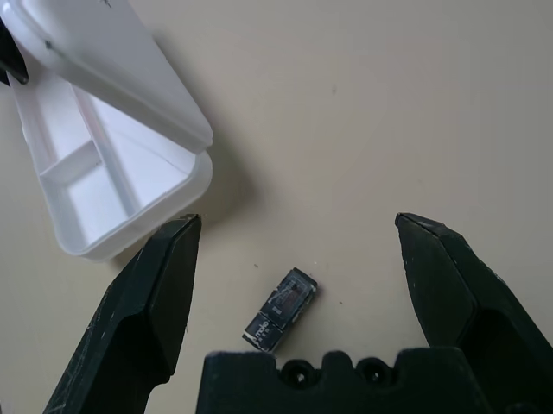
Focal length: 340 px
**Question:** Is the surface at (541, 116) more in the foreground than the surface at (422, 254)? True or false?
**Answer:** false

**Question:** Depth to the surface at (537, 135), please. I need it in centimeters. Just the number.
**Answer:** 19.6

**Question:** Give me the depth of the surface at (86, 164). I need it in centimeters. Just the number.
**Answer:** 22.1

**Question:** How far is it from the surface at (541, 116) over to the surface at (86, 164) in centimeters? Just the number.
**Answer:** 28.4

**Question:** What's the depth of the surface at (42, 246) in this frame in centimeters? Just the number.
**Answer:** 20.5

**Question:** How far does the surface at (368, 276) lie from the point of view of this shot in centimeters? Just the number.
**Answer:** 17.5

**Question:** Please tell me the depth of the surface at (470, 355) as seen from the camera. I need it in centimeters. Just the number.
**Answer:** 8.0

